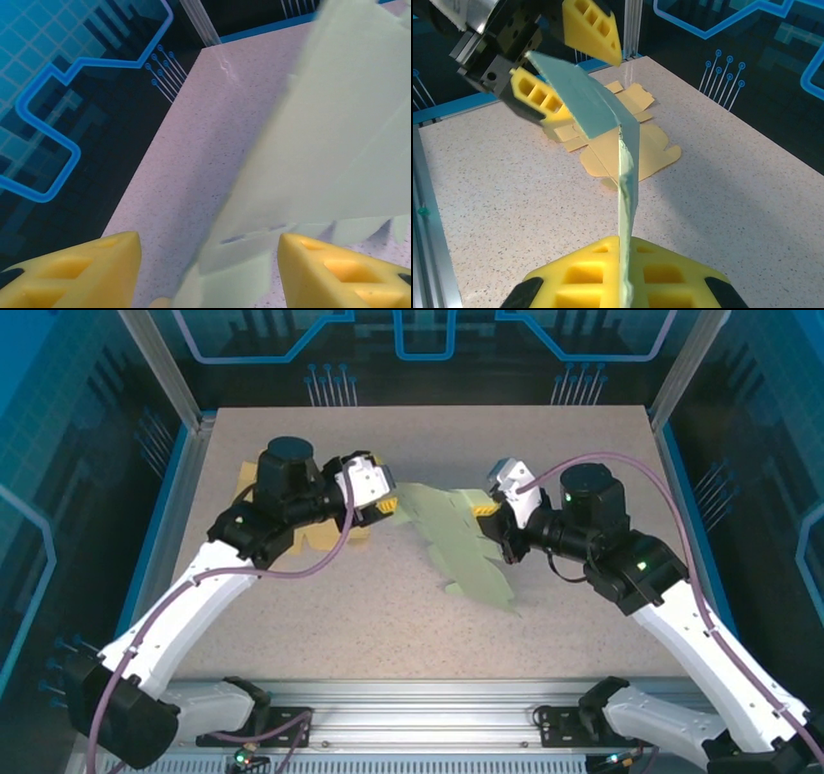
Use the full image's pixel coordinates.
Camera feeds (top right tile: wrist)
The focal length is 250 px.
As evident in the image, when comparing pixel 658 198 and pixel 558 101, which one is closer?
pixel 558 101

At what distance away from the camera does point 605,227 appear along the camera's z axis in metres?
0.45

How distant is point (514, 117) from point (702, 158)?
0.47 metres

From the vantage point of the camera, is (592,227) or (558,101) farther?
(592,227)

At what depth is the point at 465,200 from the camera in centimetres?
47.3

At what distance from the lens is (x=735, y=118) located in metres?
0.66

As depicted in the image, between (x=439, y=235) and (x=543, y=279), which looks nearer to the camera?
(x=543, y=279)

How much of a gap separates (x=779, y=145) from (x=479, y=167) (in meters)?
0.69

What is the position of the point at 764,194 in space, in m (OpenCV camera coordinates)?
(0.296, 0.077, 0.509)

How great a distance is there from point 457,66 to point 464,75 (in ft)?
1.89

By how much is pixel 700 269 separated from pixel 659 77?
0.78 metres

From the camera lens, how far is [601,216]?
46.3cm

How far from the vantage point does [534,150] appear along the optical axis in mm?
564

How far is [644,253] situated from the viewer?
7.6 cm

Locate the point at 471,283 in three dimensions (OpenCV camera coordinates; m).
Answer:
(-0.225, 0.193, 0.379)

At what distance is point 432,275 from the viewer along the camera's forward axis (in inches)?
15.21

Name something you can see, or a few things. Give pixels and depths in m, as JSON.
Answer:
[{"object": "yellow cut-outs", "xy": [650, 151], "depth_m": 0.573}]

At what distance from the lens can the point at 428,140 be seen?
0.57 m
